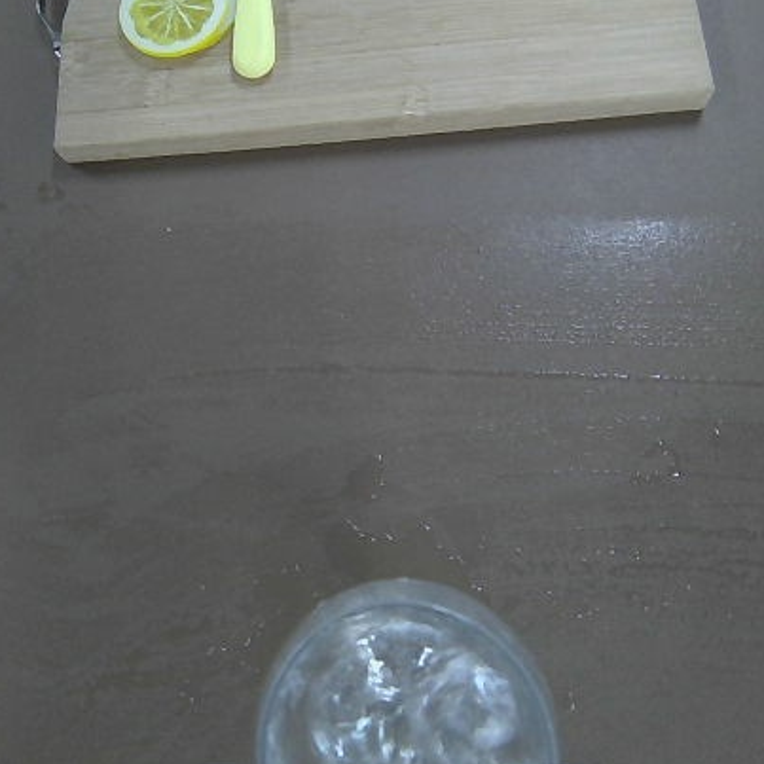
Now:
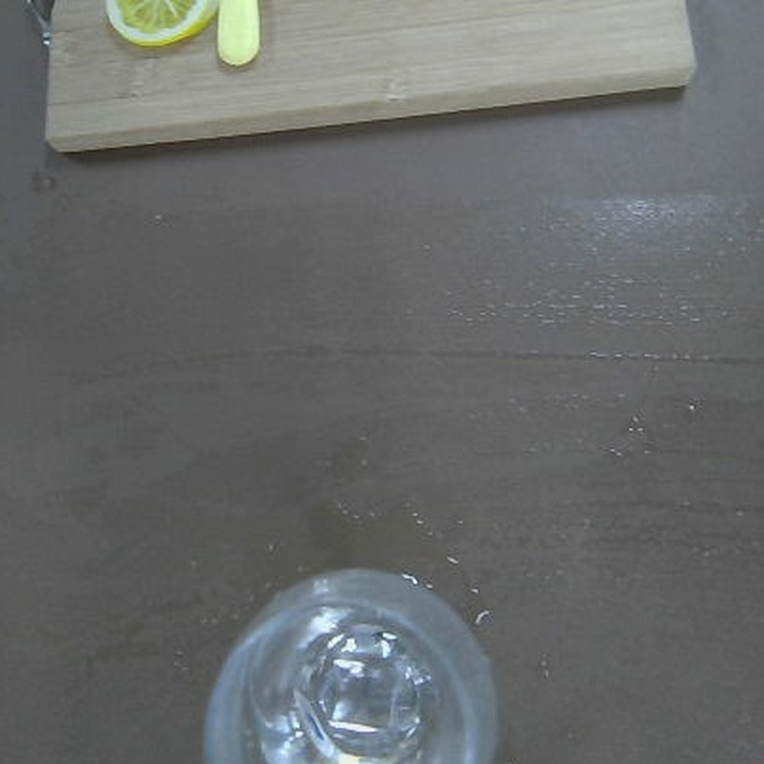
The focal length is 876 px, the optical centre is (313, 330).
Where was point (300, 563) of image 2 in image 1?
[315, 588]
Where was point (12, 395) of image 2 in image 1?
[12, 410]
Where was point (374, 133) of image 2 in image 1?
[390, 150]
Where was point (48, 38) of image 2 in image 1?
[58, 48]
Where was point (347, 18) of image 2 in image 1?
[365, 34]
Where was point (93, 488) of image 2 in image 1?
[96, 507]
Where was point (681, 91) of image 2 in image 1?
[699, 114]
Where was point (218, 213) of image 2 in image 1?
[231, 227]
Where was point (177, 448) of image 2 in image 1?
[185, 467]
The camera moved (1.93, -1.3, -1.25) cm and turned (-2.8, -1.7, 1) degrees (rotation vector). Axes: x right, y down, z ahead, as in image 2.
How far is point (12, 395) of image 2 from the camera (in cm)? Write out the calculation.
Match in image 1: (12, 410)
Lens distortion: small
With the camera's turn undone = (12, 410) rotated by (2.8, 1.7, -1) degrees = (43, 371)
Disparity in x = 43 - 12 = 31 px
Pixels from centre = 43 - 313 = -270 px
Depth = (focal length · move right - pixels from centre · move ahead) / disparity = (876 · 1.93 - (-270) · (-1.25)) / 31 = (1690.68 - 337.5) / 31 = 1353.18 / 31 = 43.7 cm
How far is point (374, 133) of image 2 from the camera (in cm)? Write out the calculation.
Match in image 1: (390, 150)
Lens distortion: small
With the camera's turn undone = (390, 150) rotated by (2.8, 1.7, -1) degrees = (414, 103)
Disparity in x = 414 - 374 = 40 px
Pixels from centre = 414 - 313 = 101 px
Depth = (focal length · move right - pixels from centre · move ahead) / disparity = (876 · 1.93 - 101 · (-1.25)) / 40 = (1690.68 - (-126.25)) / 40 = 1816.93 / 40 = 45.4 cm
